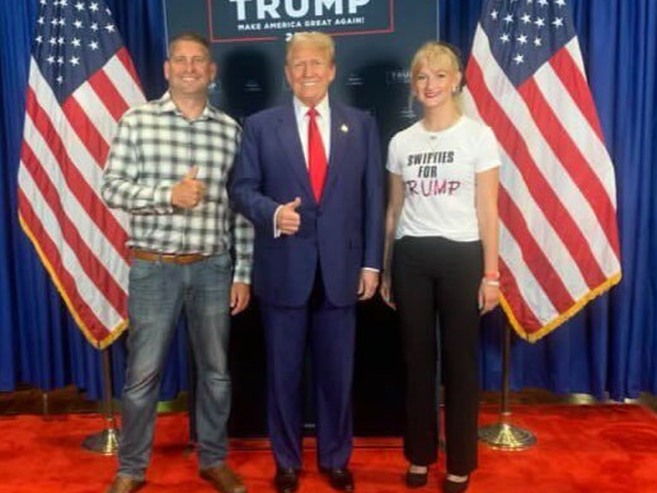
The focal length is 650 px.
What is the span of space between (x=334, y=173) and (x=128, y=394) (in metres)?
1.08

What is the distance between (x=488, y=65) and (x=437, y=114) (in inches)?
24.8

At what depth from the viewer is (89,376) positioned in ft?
10.9

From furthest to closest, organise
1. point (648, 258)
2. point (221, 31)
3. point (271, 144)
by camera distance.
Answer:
1. point (648, 258)
2. point (221, 31)
3. point (271, 144)

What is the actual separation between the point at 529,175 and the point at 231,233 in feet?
4.16

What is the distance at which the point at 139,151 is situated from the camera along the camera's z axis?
2.28 m

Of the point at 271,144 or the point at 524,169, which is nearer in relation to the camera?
the point at 271,144

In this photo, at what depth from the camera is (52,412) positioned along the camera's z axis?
3.41 meters

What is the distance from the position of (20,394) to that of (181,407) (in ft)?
2.95

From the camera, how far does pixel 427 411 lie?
2416 millimetres

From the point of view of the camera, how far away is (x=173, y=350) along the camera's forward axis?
3314 millimetres

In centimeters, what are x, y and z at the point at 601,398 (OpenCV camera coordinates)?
(135, 75, 326)

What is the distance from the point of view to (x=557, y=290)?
2.80m

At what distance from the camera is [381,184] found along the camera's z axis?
235cm

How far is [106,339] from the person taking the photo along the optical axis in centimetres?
288

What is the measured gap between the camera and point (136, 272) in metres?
2.32

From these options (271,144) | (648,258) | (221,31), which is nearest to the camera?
(271,144)

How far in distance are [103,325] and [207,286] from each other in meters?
0.78

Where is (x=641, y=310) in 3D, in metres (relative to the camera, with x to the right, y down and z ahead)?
(1.51, 0.31, 3.18)

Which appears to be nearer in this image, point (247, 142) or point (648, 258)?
point (247, 142)

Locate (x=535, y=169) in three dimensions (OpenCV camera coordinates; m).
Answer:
(0.87, -0.33, 2.75)

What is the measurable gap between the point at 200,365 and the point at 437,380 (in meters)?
0.91

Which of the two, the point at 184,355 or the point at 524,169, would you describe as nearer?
the point at 524,169
